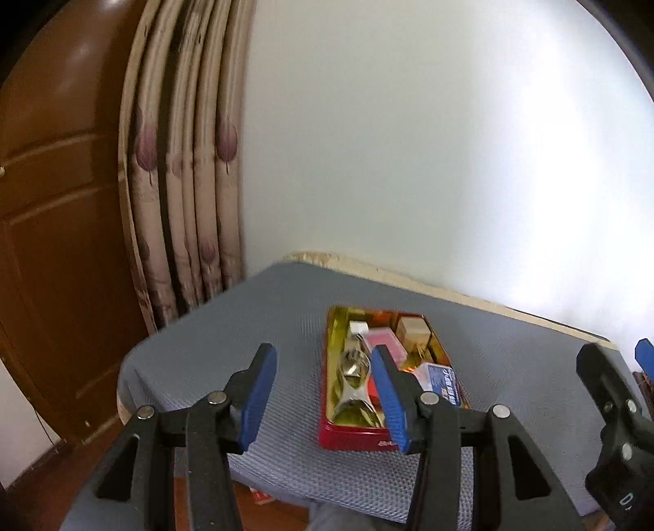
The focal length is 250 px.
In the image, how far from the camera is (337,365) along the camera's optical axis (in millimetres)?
355

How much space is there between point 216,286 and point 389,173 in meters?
0.724

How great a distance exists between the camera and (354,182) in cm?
69.7

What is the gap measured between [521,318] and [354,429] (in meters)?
0.578

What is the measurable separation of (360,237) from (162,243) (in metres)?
0.618

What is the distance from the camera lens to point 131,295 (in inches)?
26.17

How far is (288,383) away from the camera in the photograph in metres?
0.334

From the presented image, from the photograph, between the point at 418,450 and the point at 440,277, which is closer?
the point at 418,450

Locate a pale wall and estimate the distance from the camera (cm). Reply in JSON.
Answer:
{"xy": [409, 143], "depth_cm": 58.0}

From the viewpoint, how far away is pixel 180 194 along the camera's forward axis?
65.5 cm

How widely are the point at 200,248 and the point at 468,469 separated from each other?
0.930 metres

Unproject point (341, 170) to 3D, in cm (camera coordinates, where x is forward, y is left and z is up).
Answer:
(69.9, -5.3, 32.9)

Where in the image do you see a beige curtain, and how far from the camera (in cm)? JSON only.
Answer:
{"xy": [184, 184], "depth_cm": 66.3}

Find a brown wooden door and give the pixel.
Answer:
[53, 204]

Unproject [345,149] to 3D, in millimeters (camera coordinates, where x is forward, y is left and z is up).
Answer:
(668, -63, 385)

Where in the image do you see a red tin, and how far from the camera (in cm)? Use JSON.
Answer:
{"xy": [356, 439], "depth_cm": 23.2}

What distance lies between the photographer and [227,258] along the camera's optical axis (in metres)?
0.906

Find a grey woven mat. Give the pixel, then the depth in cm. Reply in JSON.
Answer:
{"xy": [286, 319], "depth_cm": 47.9}

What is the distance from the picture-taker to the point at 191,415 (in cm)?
6.4

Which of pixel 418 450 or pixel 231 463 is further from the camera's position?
pixel 231 463

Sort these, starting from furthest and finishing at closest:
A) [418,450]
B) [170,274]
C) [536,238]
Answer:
[170,274]
[536,238]
[418,450]

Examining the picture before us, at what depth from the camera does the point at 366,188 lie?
0.688 meters
